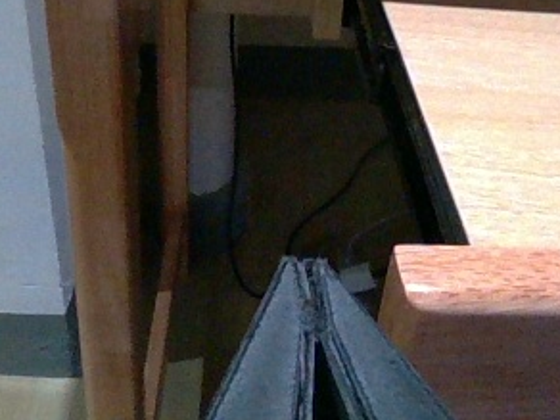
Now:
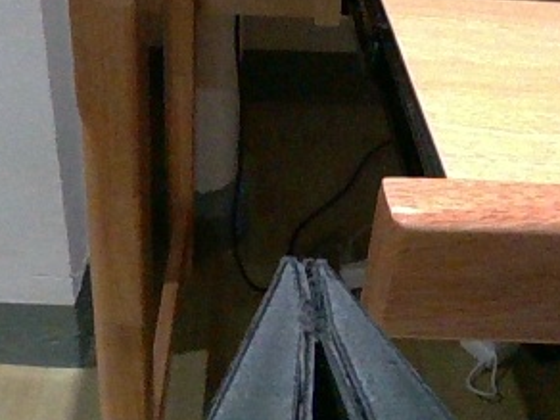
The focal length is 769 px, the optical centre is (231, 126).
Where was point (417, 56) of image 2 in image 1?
[427, 83]
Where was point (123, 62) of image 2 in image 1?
[107, 78]
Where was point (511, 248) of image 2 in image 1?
[547, 333]
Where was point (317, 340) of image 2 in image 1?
on the gripper
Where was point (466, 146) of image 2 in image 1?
[487, 195]
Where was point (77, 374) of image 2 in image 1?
[68, 384]
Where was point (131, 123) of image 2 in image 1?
[116, 143]
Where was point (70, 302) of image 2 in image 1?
[60, 311]
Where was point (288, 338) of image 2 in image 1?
on the gripper
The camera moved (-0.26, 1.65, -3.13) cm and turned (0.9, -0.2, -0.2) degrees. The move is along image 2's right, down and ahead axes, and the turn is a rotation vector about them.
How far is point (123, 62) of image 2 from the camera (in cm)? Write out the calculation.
Match in image 1: (107, 78)
Lens distortion: small
With the camera's turn undone = (107, 78) rotated by (-0.9, 0.2, 0.2) degrees = (110, 90)
Shift in y = 90 - 62 = 28 px
Pixels from centre = 90 - 126 = -36 px
Depth = (focal length * move down - pixels from centre * move ahead) / shift = (769 * 1.65 - (-36) * (-3.13)) / 28 = (1268.85 - 112.68) / 28 = 1156.17 / 28 = 41.3 cm
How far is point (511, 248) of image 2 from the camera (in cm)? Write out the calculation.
Match in image 1: (547, 333)
Lens distortion: small
With the camera's turn undone = (547, 333) rotated by (-0.9, 0.2, 0.2) degrees = (551, 347)
Shift in y = 347 - 248 = 99 px
Pixels from centre = 347 - 126 = 221 px
Depth = (focal length * move down - pixels from centre * move ahead) / shift = (769 * 1.65 - 221 * (-3.13)) / 99 = (1268.85 - (-691.73)) / 99 = 1960.58 / 99 = 19.8 cm
